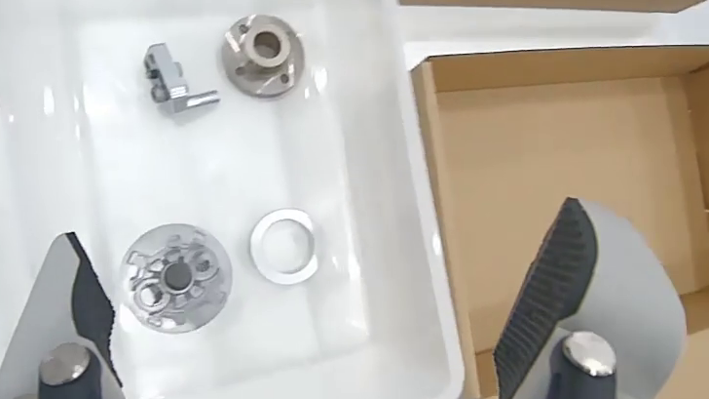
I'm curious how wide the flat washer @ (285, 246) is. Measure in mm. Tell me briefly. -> That'd be about 43 millimetres.
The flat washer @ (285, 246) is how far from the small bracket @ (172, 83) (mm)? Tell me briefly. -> Somewhere around 127 millimetres.
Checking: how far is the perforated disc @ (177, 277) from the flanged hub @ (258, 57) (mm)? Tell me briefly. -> approx 144 millimetres
